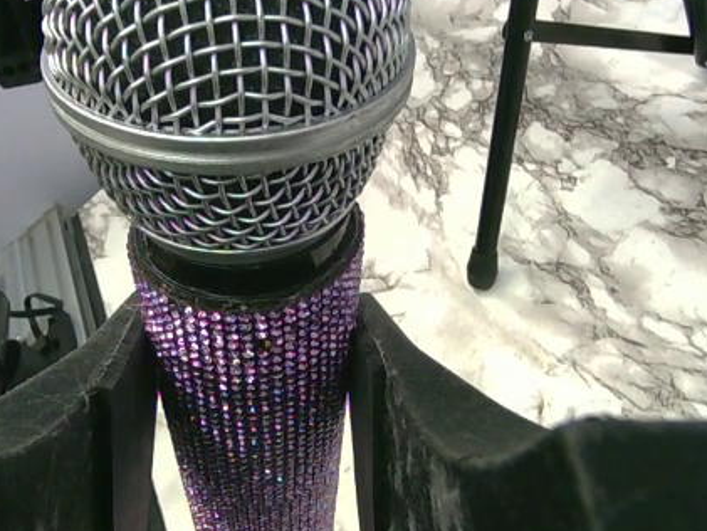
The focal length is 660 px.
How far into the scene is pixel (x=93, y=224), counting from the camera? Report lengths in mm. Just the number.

706

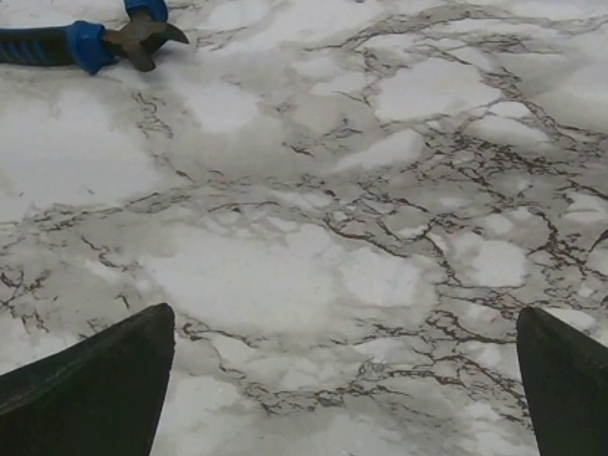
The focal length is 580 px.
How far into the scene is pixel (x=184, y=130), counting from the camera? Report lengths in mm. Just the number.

287

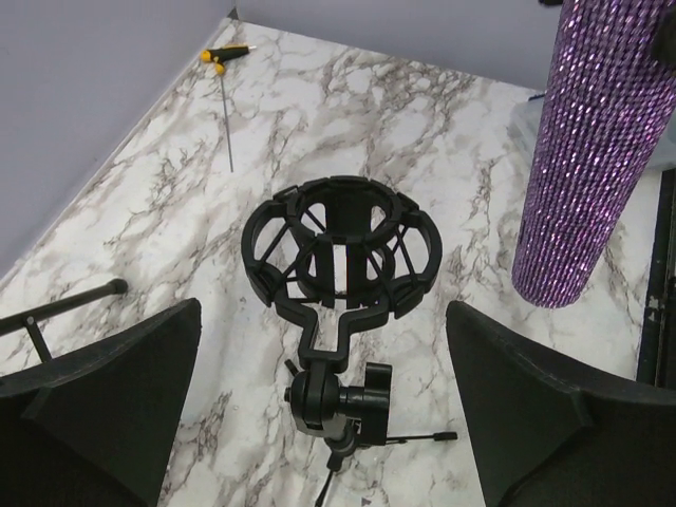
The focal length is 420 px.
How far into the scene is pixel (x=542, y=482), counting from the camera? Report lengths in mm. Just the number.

80

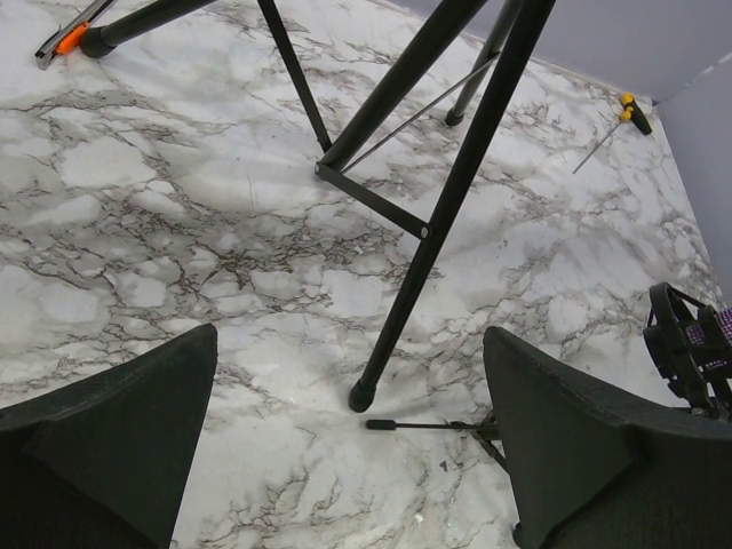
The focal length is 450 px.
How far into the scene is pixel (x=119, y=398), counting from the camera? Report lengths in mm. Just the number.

90

